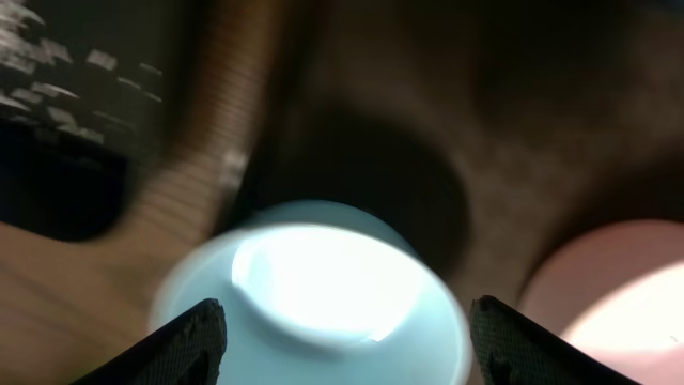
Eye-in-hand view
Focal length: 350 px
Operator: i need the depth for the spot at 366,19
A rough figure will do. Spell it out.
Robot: thirteen centimetres
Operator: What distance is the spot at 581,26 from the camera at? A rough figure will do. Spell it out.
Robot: thirteen centimetres
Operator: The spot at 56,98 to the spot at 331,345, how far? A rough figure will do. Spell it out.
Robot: seventeen centimetres
